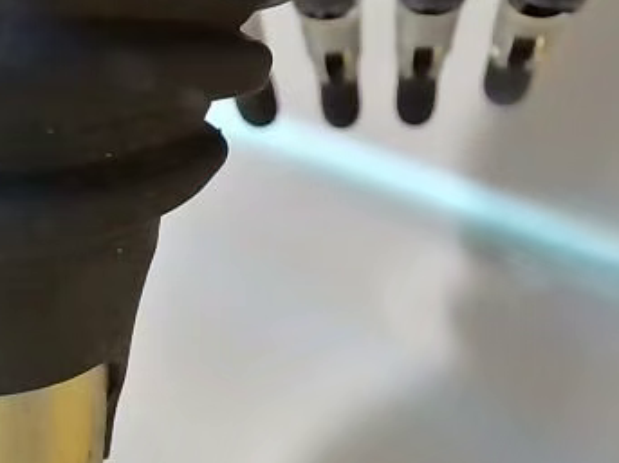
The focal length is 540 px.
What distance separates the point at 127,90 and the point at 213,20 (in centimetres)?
1.6

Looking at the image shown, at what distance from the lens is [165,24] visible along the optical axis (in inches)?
2.24

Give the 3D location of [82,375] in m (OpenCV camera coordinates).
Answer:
(-0.028, 0.018, 0.071)

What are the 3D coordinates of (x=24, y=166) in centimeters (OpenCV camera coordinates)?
(-2.7, -0.6, 5.4)

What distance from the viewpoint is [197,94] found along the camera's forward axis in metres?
0.064

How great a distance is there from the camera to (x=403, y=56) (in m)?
0.163

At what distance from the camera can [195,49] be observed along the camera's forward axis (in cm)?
6.0

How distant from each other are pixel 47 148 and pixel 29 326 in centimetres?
2.1

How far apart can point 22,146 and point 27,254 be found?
11mm

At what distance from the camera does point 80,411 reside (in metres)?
0.074

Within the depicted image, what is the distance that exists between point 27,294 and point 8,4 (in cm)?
3.0

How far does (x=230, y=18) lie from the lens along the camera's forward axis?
0.064 meters

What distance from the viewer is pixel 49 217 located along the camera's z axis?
0.056 metres

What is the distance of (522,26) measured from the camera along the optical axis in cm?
13.5

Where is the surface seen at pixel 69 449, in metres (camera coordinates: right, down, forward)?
(-0.031, 0.028, 0.076)

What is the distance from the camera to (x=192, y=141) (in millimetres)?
68
